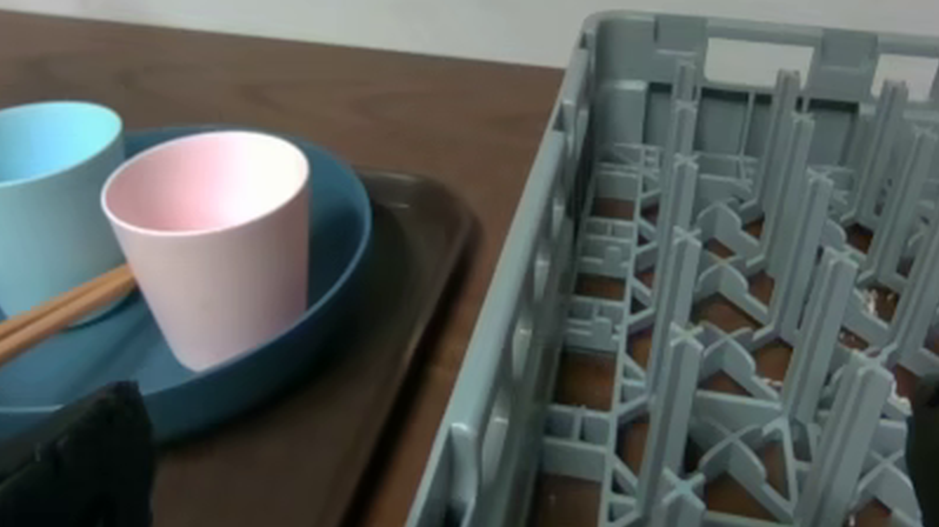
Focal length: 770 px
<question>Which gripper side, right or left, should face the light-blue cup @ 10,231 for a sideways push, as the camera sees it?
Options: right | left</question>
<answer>left</answer>
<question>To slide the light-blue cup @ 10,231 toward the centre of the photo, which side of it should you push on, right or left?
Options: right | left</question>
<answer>left</answer>
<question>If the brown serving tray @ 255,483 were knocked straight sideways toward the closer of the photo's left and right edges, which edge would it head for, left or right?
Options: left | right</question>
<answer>left</answer>
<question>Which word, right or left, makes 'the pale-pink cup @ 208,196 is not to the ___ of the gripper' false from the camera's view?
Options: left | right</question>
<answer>left</answer>
